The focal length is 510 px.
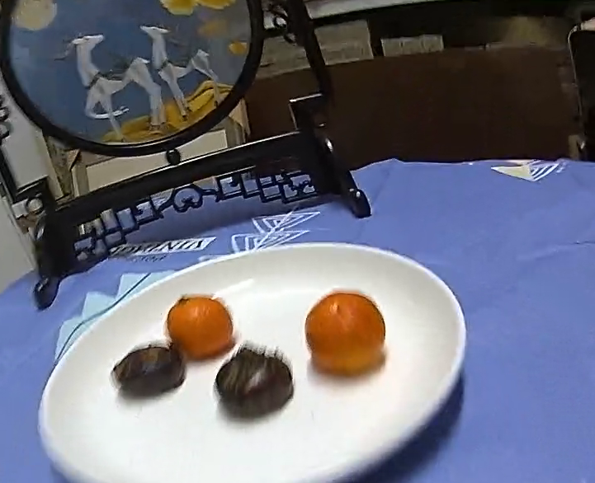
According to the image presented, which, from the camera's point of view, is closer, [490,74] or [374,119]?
[490,74]

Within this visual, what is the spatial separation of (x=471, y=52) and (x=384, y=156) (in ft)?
1.179

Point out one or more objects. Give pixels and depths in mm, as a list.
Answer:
- white plate (216, 461): 238 mm
- black ornamental stand (128, 42): 539 mm

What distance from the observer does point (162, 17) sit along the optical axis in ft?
1.765

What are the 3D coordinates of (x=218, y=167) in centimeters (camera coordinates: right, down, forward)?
(-9.0, -8.9, 59.9)

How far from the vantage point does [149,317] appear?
37.3 cm

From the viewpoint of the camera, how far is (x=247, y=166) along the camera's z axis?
0.608 meters

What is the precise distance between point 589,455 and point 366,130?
1147 millimetres

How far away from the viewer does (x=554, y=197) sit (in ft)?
1.692

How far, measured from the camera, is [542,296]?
340 mm

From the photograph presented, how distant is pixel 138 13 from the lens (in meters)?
0.531

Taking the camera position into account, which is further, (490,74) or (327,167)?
(490,74)

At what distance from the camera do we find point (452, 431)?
23.8cm

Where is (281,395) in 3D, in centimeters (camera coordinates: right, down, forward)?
(-0.8, 8.2, 26.5)

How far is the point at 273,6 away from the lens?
1.844 ft

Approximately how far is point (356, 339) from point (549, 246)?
239 mm

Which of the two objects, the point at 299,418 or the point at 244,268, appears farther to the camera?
the point at 244,268

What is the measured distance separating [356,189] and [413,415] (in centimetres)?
38.8
